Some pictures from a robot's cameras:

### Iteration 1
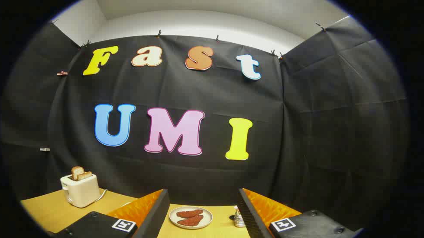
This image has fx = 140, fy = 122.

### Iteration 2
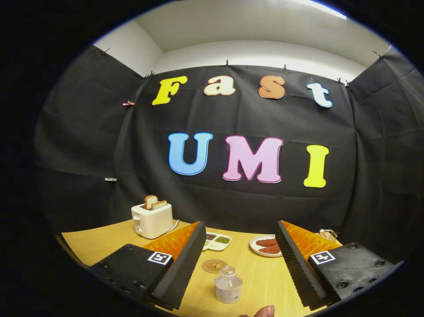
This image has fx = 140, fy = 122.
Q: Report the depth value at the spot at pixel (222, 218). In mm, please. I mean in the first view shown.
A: approx. 502 millimetres

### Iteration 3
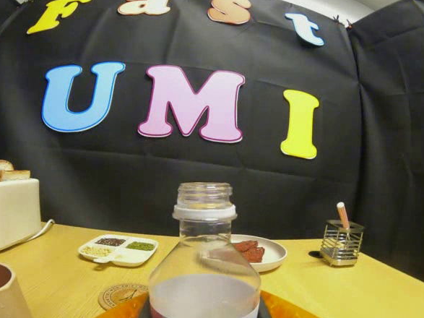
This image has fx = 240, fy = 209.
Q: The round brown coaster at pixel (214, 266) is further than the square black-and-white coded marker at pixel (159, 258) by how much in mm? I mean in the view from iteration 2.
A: approx. 268 millimetres
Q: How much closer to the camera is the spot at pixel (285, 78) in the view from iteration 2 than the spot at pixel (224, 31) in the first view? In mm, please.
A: 274 millimetres

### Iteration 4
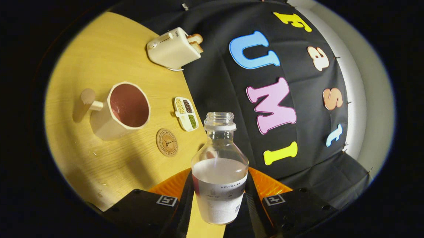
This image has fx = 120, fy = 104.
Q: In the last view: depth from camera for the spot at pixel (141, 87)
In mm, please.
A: approx. 293 millimetres

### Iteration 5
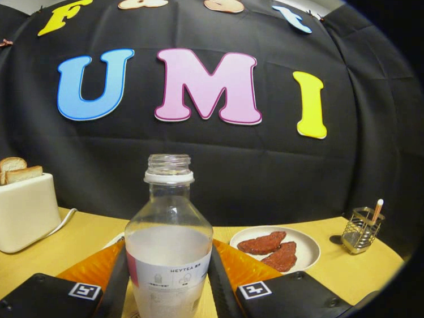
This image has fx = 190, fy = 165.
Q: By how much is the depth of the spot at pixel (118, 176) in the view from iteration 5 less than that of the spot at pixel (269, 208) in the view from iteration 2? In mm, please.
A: 206 millimetres
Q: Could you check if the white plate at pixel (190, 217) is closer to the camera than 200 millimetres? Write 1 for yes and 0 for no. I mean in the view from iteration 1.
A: 0
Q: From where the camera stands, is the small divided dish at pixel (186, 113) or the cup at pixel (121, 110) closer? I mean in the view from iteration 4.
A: the cup
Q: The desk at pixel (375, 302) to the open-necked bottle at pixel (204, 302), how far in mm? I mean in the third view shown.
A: approx. 360 millimetres
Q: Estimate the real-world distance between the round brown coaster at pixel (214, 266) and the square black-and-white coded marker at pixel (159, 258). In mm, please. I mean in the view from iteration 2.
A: approx. 414 millimetres
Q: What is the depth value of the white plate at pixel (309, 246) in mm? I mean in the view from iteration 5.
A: approx. 331 millimetres
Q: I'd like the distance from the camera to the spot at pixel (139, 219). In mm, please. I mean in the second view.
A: approx. 521 millimetres
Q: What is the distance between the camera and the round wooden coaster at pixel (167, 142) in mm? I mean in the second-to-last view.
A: approx. 290 millimetres
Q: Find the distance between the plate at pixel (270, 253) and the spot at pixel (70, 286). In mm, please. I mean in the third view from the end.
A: approx. 415 millimetres
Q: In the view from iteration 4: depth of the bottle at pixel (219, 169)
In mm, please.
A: approx. 98 millimetres
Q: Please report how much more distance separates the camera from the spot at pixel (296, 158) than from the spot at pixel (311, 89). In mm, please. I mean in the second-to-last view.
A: approx. 130 millimetres
